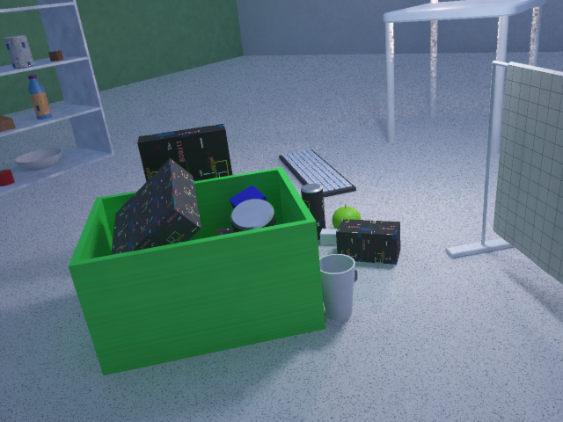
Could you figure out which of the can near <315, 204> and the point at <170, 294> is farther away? the can near <315, 204>
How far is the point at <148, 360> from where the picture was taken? about 879 millimeters
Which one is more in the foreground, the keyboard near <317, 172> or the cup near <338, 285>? the cup
